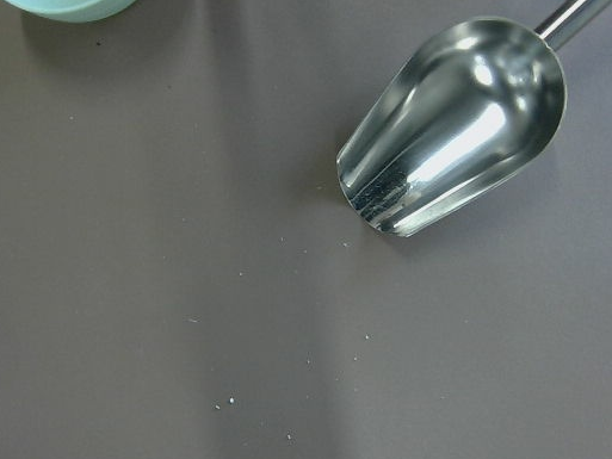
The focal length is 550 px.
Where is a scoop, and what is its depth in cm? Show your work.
Position in the image: (452, 122)
Edge pixels: (472, 20), (557, 129)
Size in the image = √((557 − 472)² + (129 − 20)²) = 138 px
Physical size ≈ 8.1 cm
Distance = focal length × physical size / size in the image = 550 × 8.1 / 138 = 32.3 cm
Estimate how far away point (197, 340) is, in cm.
38.1
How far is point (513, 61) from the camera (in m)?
0.326
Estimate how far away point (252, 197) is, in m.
0.381
